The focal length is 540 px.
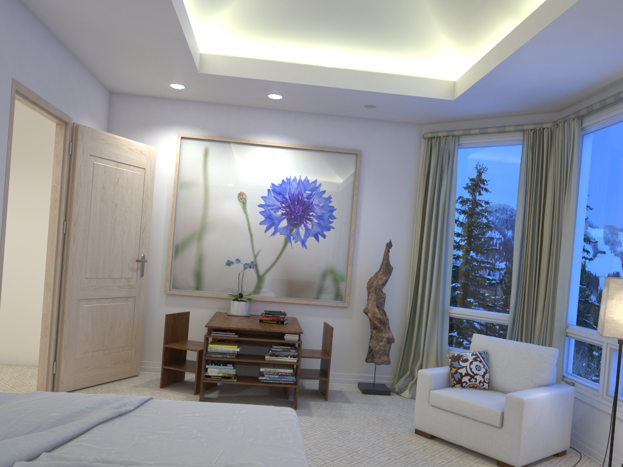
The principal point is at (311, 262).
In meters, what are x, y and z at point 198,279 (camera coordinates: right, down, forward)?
(-1.04, 0.16, 4.93)

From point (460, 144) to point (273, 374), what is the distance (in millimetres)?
2626

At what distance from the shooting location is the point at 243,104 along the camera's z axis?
4.87 m

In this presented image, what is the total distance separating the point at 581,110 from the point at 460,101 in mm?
879

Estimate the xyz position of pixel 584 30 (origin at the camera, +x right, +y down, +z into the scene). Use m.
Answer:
(1.45, -1.23, 2.86)

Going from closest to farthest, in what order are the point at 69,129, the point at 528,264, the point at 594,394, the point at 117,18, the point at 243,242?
the point at 117,18, the point at 594,394, the point at 69,129, the point at 528,264, the point at 243,242

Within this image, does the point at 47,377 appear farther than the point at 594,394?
Yes

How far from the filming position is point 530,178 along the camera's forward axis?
4410 mm

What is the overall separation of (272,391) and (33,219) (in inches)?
103

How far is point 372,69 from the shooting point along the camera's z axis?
4.32m

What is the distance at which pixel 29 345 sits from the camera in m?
4.82

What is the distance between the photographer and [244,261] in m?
4.96

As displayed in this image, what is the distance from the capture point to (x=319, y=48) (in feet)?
13.7

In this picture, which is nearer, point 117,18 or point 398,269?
point 117,18

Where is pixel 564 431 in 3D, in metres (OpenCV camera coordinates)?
(1.66, 1.11, 3.53)

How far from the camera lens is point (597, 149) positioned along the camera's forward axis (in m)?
3.92

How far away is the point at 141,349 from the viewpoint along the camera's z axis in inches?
188

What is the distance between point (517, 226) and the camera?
4.45 meters

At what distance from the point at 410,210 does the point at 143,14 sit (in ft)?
9.54

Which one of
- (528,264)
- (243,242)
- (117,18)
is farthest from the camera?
(243,242)

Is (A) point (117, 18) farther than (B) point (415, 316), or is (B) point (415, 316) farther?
(B) point (415, 316)

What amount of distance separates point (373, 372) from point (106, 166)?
297cm

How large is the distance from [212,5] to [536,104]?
2.55 meters
